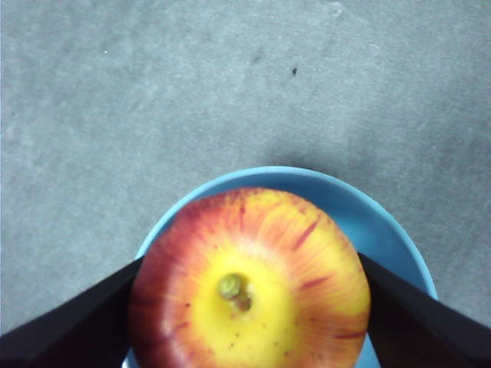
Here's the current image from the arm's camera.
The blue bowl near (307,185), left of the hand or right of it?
right
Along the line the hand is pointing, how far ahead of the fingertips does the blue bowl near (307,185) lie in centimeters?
3.2
